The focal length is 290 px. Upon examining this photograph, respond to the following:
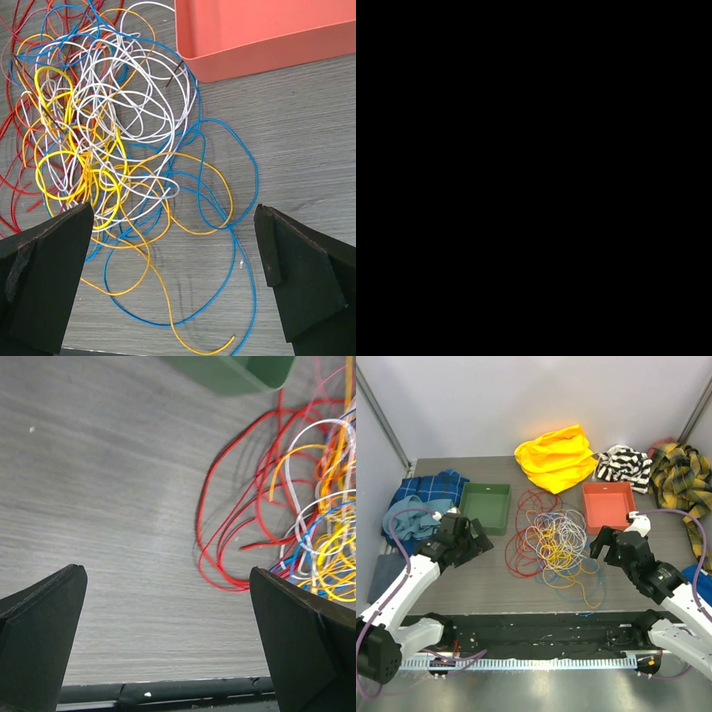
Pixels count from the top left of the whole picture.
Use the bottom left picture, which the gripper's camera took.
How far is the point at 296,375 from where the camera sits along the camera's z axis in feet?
0.871

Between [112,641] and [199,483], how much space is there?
0.169 m

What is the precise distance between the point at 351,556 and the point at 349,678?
33.3cm

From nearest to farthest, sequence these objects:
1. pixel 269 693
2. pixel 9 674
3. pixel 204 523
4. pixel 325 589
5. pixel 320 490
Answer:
pixel 9 674, pixel 204 523, pixel 320 490, pixel 325 589, pixel 269 693

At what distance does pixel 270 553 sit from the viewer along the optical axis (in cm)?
32.2

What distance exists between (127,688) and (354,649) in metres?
0.296

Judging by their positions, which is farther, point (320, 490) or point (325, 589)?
point (325, 589)

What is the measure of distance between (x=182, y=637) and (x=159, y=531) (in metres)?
0.124

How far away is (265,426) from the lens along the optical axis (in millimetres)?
269

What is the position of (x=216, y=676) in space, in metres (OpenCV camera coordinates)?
(0.046, 0.173, 0.350)

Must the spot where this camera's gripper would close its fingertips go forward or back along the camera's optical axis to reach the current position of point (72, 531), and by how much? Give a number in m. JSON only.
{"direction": "forward", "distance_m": 0.079}

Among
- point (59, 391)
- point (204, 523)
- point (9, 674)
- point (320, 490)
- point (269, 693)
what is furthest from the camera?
point (269, 693)

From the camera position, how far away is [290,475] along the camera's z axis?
0.300 metres

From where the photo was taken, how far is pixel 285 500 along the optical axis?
12.09 inches

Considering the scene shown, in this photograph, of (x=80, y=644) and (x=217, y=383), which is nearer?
(x=217, y=383)

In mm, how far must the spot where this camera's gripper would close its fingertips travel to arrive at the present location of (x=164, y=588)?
135

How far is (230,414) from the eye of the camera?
25.1cm

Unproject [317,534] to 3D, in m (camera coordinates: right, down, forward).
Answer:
(0.162, 0.000, 0.340)

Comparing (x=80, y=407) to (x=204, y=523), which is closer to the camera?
(x=80, y=407)

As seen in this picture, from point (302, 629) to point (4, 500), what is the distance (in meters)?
0.203

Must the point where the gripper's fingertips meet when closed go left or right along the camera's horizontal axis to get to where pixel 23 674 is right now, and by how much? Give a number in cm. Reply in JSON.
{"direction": "left", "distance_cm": 4.0}

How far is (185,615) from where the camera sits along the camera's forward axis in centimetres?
30.1

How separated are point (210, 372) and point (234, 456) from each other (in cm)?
8.2

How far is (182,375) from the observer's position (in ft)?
0.736

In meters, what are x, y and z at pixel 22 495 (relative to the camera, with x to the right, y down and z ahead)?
(-0.112, -0.027, 0.206)

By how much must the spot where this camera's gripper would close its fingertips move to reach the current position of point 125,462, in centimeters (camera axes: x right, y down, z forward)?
(-3.6, -7.5, 7.9)

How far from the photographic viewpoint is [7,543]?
0.694ft
